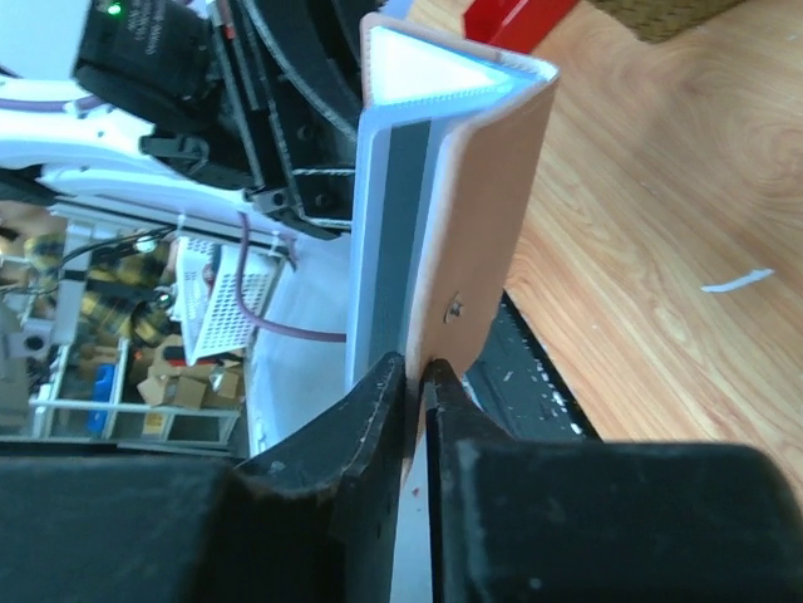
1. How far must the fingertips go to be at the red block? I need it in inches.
13.5 inches
